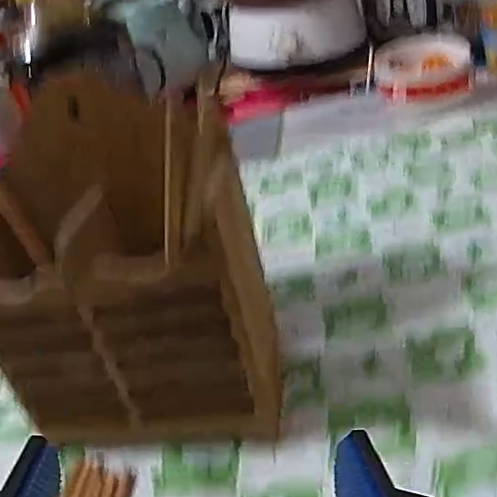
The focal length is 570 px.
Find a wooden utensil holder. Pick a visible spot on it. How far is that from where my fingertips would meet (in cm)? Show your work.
Where the fingertips would meet: at (203, 458), depth: about 12.9 cm
Wooden utensil holder: at (134, 282), depth: about 24.8 cm
Ahead = object depth - fingertip depth = 24.8 - 12.9 = 11.9 cm
Right of the fingertips: about -2.9 cm
Down from the fingertips: about -4.4 cm
Distance = sqrt(ahead^2 + right^2 + down^2) = sqrt(11.9^2 + (-2.9)^2 + (-4.4)^2) = 13.0 cm
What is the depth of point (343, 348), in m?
0.329
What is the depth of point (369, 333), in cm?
33.2
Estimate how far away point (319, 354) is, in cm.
33.2
